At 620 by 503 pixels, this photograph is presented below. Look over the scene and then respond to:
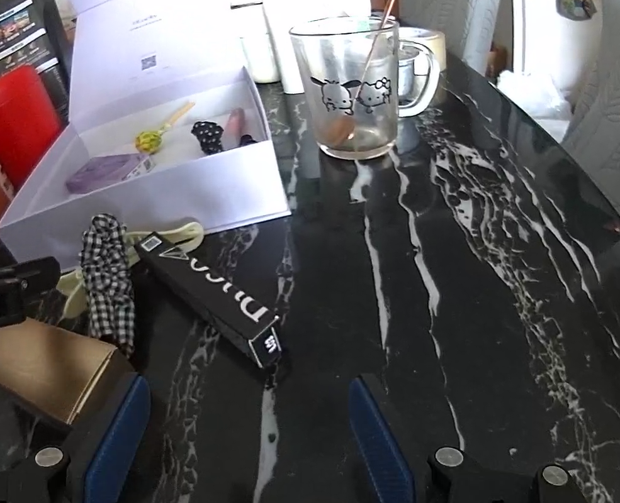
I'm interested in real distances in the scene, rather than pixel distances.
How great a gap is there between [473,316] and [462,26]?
565mm

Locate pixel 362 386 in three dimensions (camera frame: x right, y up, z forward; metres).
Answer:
(0.016, -0.038, 0.105)

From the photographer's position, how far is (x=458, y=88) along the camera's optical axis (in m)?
0.425

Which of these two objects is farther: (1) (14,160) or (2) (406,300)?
(1) (14,160)

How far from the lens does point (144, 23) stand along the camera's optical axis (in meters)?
0.415

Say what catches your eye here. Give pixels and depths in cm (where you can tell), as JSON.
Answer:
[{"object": "gold box", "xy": [44, 369], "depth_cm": 14.9}, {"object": "glass mug", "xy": [349, 91]}, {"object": "black box", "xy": [214, 295], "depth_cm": 19.1}]

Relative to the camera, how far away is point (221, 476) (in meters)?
0.145

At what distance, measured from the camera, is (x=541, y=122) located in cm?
155.6

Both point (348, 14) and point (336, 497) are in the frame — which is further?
point (348, 14)

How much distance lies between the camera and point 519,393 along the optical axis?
0.511 ft

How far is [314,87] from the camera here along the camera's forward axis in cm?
28.0

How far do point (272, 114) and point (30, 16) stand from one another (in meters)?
0.364

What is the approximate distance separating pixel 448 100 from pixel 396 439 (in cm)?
40.9

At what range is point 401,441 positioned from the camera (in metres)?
0.082

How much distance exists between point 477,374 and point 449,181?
162mm

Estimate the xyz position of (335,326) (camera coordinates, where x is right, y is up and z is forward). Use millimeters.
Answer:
(14, -38, 199)

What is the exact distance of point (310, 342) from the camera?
0.635 feet

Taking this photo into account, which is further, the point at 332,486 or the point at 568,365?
the point at 568,365
